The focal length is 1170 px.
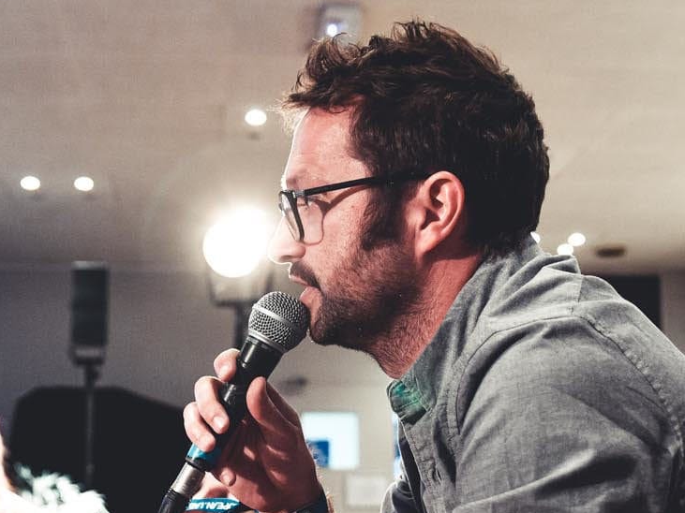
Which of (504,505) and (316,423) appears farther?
(316,423)

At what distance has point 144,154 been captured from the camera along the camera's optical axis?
24.6ft

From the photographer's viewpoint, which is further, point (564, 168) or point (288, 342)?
point (564, 168)

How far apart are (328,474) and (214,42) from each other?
18.6 feet

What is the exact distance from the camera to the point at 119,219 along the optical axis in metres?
8.97

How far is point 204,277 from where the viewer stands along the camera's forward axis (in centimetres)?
1027

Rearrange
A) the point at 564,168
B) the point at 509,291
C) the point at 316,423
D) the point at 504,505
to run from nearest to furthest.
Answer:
the point at 504,505
the point at 509,291
the point at 564,168
the point at 316,423

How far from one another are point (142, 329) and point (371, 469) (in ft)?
7.86

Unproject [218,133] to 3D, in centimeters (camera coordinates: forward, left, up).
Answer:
(714, 75, 74)

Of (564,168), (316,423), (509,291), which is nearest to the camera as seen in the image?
(509,291)

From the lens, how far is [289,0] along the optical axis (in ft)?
17.8

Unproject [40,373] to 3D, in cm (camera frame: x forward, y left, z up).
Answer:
(1023, 267, -104)

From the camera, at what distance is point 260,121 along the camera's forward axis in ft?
22.6

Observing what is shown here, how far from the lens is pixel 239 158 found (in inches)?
299

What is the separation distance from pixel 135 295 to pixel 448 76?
31.1 ft

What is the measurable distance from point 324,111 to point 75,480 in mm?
8660

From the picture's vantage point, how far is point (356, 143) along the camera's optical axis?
1.21 m

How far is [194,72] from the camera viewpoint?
6.21 m

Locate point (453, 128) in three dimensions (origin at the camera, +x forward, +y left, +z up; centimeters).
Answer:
(119, -11, 13)

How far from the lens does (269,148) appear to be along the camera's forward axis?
742cm

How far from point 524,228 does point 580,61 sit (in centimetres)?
509

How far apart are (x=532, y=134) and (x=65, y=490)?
18.9 feet

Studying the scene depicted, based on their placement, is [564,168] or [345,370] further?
[345,370]
